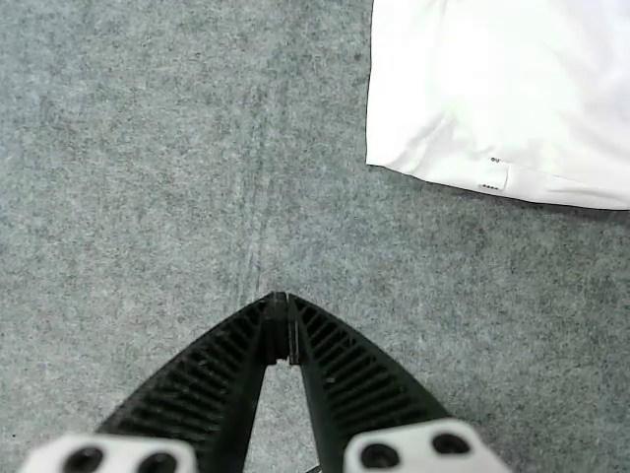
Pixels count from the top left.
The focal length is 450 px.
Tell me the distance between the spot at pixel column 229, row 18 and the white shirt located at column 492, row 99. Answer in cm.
15.0 cm
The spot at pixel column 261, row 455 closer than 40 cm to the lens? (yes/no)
yes
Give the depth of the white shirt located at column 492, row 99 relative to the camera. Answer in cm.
23.8 cm
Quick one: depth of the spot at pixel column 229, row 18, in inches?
9.9 in
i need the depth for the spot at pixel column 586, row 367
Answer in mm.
238 mm
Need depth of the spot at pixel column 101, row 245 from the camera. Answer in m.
0.263 m
